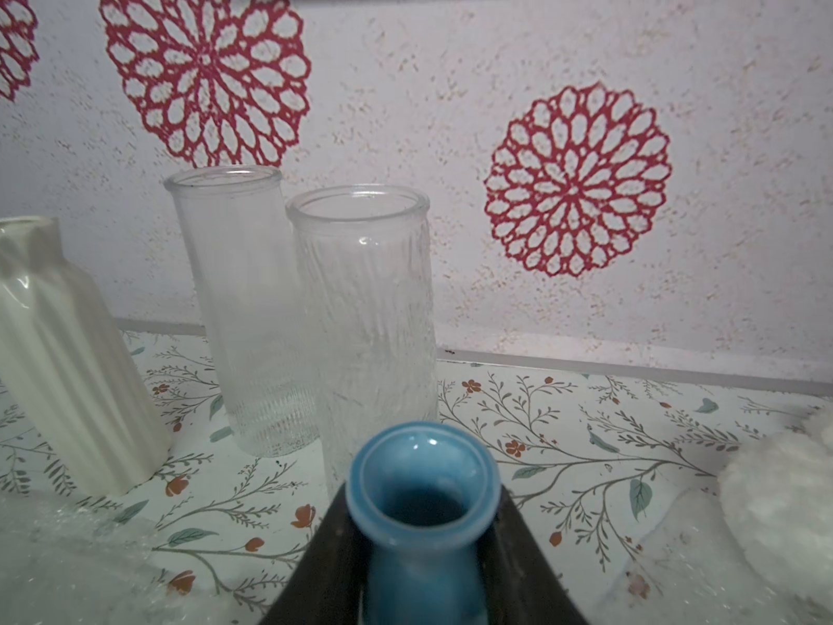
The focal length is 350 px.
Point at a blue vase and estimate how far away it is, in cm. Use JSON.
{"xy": [426, 461], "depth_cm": 9.5}
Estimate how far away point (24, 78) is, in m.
0.364
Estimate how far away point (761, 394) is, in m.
0.340
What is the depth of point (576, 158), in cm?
33.6
